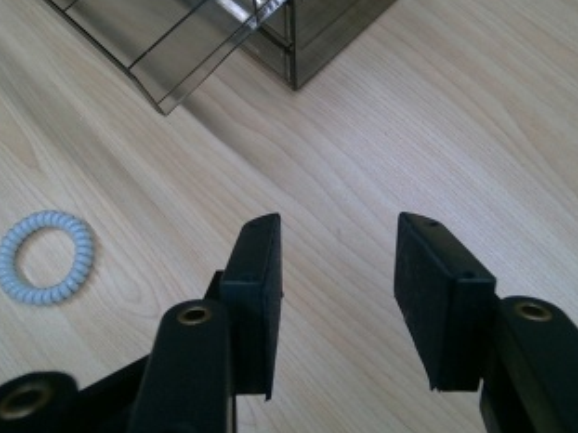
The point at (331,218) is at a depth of 23.3 centimeters.
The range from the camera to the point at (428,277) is 8.0 centimeters.
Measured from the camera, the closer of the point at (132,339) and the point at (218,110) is the point at (132,339).
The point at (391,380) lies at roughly 20.8 centimeters from the camera.
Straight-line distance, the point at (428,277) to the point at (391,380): 15.0 centimeters.
